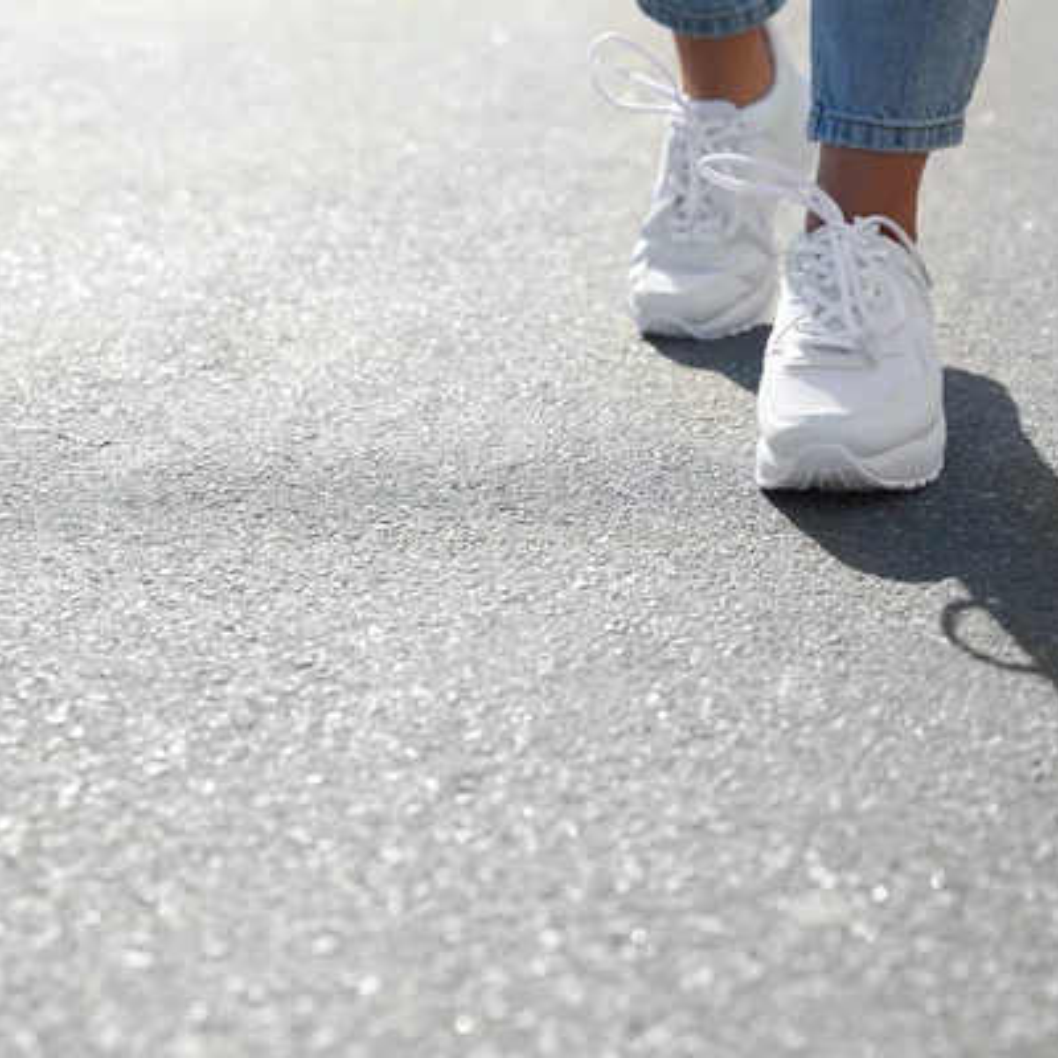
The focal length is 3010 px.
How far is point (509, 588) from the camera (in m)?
1.561
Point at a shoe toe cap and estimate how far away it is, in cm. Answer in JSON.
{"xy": [845, 411], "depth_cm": 163.6}
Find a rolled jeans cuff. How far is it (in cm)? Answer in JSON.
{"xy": [884, 133], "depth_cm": 168.6}
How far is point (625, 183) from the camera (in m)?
2.234
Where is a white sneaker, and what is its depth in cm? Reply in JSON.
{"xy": [845, 350], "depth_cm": 166.9}
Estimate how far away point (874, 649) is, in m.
1.501
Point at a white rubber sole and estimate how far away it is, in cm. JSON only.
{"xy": [853, 466], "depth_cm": 163.5}
